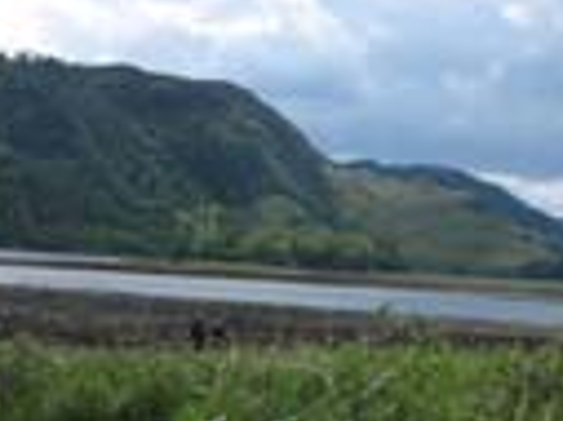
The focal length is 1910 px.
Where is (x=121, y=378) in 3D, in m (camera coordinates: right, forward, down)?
(-0.99, 11.74, 1.04)

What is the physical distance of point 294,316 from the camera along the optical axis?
73196 mm

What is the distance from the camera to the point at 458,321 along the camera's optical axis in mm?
81785

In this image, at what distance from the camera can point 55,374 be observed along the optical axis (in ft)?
39.8

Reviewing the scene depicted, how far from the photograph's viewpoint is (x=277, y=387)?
34.6 ft

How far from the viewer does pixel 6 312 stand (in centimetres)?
6205

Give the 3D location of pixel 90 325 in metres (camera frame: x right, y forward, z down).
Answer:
(-5.88, 58.43, 3.55)

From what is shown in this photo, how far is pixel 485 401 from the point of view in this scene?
10569mm

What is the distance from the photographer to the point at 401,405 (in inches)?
388

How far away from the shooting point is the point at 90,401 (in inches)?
418

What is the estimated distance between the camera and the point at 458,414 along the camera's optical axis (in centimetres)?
947
